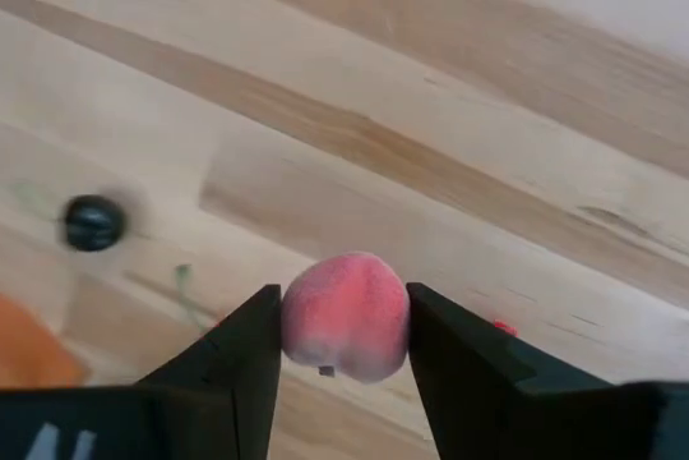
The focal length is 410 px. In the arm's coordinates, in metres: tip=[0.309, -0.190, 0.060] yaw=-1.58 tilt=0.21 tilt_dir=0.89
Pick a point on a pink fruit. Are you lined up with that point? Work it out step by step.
Pink fruit: at (345, 306)
Spot straight below the gripper: (349, 301)
Gap right in the image ≈ 0.000 m
Gap up in the image ≈ 0.005 m
Image right, in the arm's axes = (cos(yaw), sin(yaw)) = (cos(-1.58), sin(-1.58)) = (-0.009, -1.000)
Image up, in the arm's axes = (-sin(yaw), cos(yaw)) = (1.000, -0.009)
Move = gap right × image right + gap up × image up = 0.000 × (-0.009, -1.000) + 0.005 × (1.000, -0.009) = (0.005, 0.000) m
Goal = tip + move = (0.309, -0.190) + (0.005, 0.000) = (0.314, -0.190) m
Length of the move = √(0.005² + 0.000²) = 0.005 m
Lined up (within 0.02 m)? 0.005 < 0.02, so yes
